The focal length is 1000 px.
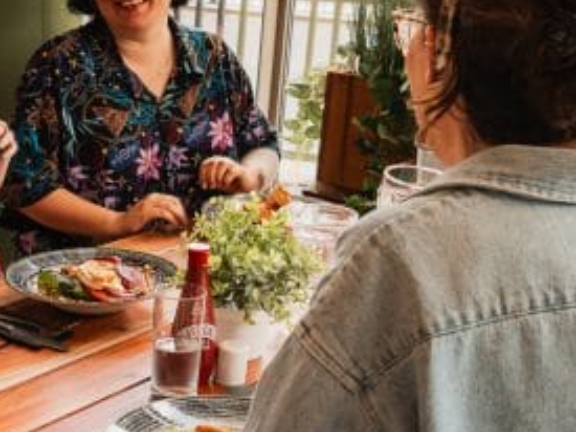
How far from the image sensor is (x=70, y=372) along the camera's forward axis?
58.5 inches

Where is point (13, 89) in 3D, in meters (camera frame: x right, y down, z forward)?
(-0.80, -0.37, 2.86)

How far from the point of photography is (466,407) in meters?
0.79

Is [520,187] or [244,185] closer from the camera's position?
[520,187]

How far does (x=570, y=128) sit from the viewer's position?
0.91 meters

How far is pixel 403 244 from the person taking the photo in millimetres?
802

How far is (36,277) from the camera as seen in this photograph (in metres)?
1.78

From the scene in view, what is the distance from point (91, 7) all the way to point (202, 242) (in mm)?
1290

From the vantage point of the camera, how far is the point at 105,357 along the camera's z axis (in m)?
1.55

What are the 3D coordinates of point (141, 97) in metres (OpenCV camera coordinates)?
(-0.37, -0.30, 2.51)

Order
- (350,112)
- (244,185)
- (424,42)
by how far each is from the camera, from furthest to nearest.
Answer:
1. (350,112)
2. (244,185)
3. (424,42)

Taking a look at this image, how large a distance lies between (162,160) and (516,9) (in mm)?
1743

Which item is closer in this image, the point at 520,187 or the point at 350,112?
the point at 520,187

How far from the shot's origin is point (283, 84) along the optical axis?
3687 mm

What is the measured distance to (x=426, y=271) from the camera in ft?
2.60

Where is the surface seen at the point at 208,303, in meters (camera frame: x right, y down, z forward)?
(-0.12, 0.13, 1.45)

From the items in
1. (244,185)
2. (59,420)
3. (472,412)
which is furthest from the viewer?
(244,185)

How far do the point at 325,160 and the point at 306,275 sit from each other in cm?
150

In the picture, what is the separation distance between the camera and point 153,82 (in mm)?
2558

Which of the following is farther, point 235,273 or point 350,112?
point 350,112

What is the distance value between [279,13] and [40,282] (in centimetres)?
211

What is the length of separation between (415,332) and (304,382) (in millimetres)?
98

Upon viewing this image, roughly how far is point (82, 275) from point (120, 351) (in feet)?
0.63
